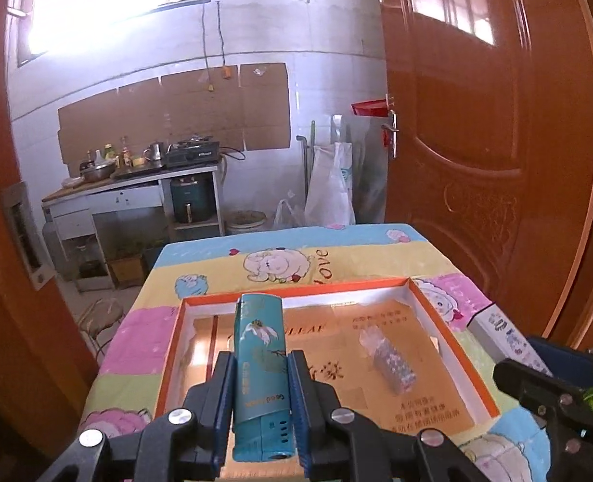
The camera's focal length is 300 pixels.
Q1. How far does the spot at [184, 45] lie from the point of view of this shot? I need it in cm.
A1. 167.1

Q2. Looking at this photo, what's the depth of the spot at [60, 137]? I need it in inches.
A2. 66.3

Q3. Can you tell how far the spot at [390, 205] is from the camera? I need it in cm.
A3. 116.5

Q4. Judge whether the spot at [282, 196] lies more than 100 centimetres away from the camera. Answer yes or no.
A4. yes

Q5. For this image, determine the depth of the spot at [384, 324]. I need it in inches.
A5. 13.2

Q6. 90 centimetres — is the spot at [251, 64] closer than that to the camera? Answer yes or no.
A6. no

